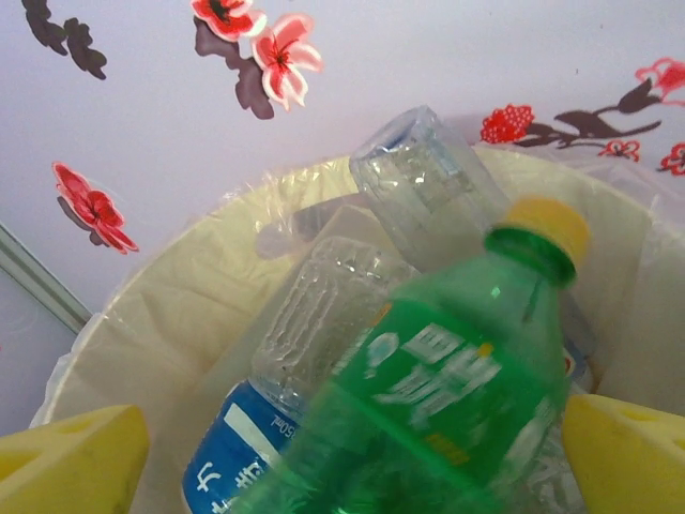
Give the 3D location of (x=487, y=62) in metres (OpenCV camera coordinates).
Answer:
(0.079, -0.108, 0.229)

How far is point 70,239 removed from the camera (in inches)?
19.93

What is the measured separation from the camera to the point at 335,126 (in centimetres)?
28.8

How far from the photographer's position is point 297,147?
0.309 metres

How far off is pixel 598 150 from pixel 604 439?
0.214 meters

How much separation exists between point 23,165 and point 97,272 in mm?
160

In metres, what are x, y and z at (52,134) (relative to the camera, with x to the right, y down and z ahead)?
(-0.271, -0.114, 0.382)

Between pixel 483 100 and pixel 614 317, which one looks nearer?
pixel 614 317

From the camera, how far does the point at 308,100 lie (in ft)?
0.917

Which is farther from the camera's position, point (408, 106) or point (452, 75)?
point (408, 106)

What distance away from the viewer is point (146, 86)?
1.027 feet

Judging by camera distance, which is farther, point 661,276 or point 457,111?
point 457,111

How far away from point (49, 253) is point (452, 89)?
0.554 m

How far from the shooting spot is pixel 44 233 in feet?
1.691

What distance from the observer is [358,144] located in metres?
0.291

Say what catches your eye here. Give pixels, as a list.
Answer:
- blurred green bottle (450, 397)

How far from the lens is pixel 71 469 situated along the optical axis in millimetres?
71

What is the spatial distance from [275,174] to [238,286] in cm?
11.7
